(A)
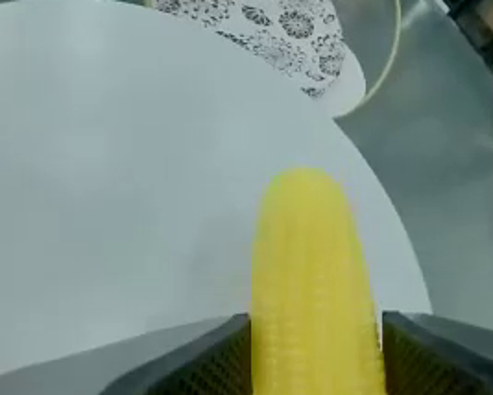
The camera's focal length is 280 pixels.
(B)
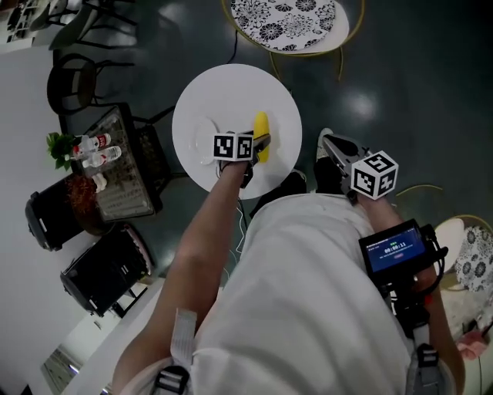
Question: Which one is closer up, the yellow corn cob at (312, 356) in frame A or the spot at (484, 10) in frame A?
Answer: The yellow corn cob at (312, 356) in frame A.

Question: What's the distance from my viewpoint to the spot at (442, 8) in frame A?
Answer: 2.60m.

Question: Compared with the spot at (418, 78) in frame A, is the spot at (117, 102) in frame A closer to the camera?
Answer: Yes.

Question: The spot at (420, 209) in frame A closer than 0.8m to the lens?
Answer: No.

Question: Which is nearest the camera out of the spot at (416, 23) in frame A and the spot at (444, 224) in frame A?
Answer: The spot at (444, 224) in frame A.

